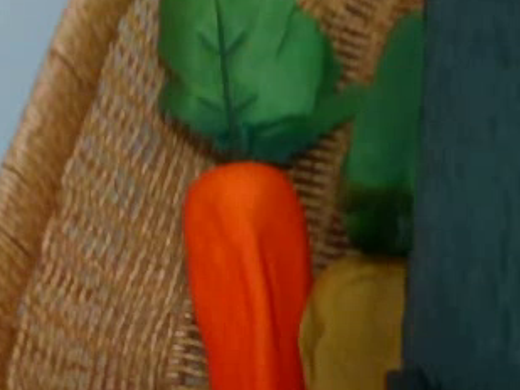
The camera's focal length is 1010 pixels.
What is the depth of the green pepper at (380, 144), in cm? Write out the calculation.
True span ≈ 7.2 cm
Edge pixels: (372, 252), (390, 33)
Apparent span = √((390 - 372)² + (252 - 33)²) = 220 px
Distance from the camera = focal length · true span / apparent span = 1010 · 7.2 / 220 = 33.1 cm
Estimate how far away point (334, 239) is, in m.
0.37
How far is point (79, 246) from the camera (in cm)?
35.1
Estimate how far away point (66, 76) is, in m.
0.35
